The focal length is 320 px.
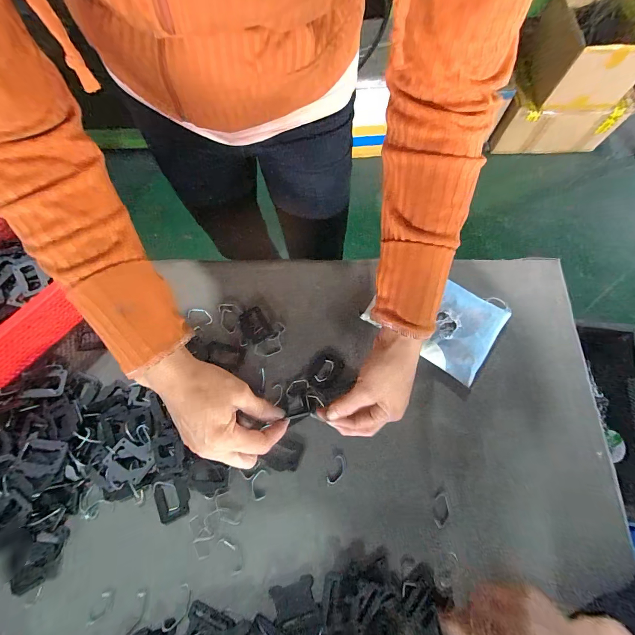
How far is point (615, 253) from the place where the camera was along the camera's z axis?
4.129 ft

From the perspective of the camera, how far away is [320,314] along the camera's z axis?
18.08 inches

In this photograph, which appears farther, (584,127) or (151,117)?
(584,127)

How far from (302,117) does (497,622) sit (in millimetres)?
566

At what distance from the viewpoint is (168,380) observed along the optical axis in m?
0.26

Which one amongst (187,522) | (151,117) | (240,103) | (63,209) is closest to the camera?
(63,209)

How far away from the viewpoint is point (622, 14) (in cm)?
103.0

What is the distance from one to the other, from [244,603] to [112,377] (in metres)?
0.31

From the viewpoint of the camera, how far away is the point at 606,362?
643 mm

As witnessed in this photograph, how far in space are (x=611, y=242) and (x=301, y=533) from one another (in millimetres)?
1605

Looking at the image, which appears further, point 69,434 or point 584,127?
point 584,127

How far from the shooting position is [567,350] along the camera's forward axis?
434 mm

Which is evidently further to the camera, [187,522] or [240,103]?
[187,522]

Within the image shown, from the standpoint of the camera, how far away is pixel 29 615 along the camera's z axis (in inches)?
13.50

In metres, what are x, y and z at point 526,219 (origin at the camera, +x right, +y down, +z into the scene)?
(0.891, -0.417, 1.359)

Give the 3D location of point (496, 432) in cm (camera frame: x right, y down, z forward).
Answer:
(22.7, 14.6, 40.5)

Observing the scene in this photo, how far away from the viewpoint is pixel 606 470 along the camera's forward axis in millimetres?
402

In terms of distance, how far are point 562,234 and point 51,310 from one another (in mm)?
1670

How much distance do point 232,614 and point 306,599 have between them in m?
0.08

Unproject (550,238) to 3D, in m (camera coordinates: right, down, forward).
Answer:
(0.977, -0.332, 1.339)

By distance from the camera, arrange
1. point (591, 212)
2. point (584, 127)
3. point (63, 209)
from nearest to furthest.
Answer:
1. point (63, 209)
2. point (584, 127)
3. point (591, 212)

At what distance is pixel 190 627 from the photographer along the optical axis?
1.137 feet

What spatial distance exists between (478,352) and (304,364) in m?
0.23
